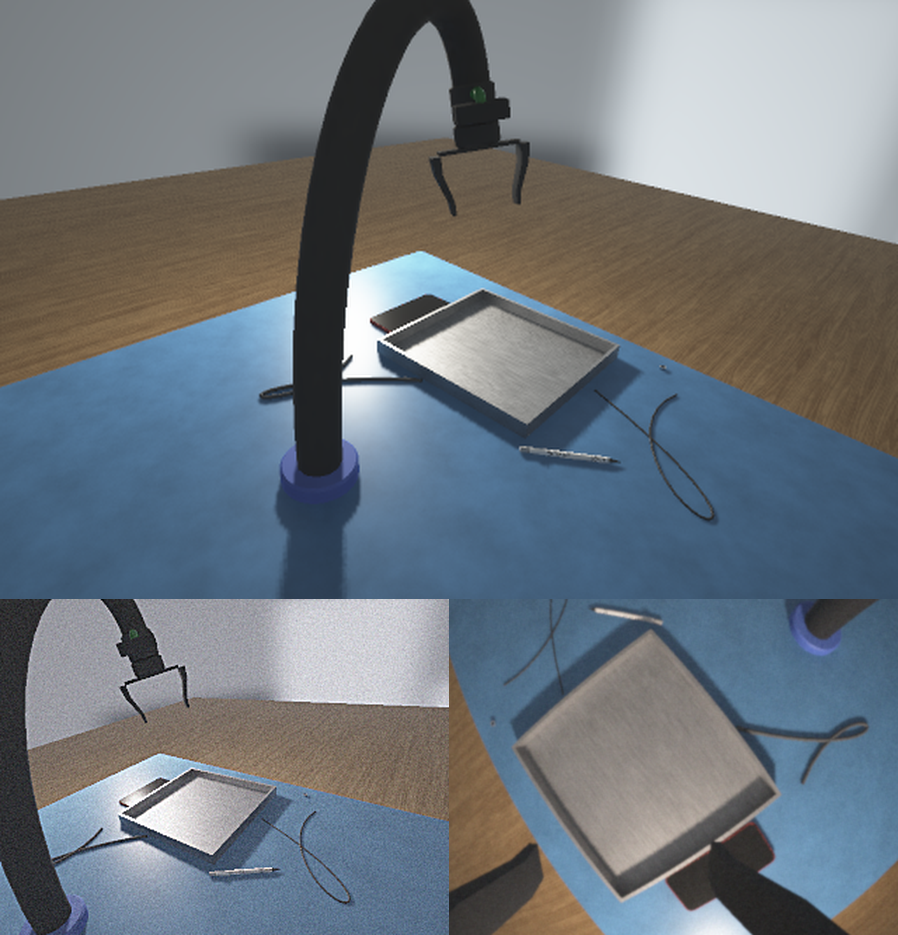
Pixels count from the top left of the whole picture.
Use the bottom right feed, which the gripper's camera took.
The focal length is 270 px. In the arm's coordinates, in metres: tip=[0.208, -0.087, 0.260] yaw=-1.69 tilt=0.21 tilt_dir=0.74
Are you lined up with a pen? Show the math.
Pen: at (627, 615)
Where the gripper would land: (660, 798)
Error right in the image ≈ -0.042 m
Error up in the image ≈ 0.275 m
Image right, in the arm's axes = (cos(yaw), sin(yaw)) = (cos(-1.69), sin(-1.69)) = (-0.119, -0.993)
Image up, in the arm's axes = (-sin(yaw), cos(yaw)) = (0.993, -0.119)
Move = error right · image right + error up · image up = -0.042 · (-0.119, -0.993) + 0.275 · (0.993, -0.119) = (0.278, 0.009) m
Goal = tip + move = (0.208, -0.087) + (0.278, 0.009) = (0.486, -0.078) m
Distance to move = √(0.278² + 0.009²) = 0.278 m
Lined up (within 0.02 m)? 0.278 ≥ 0.02, so no
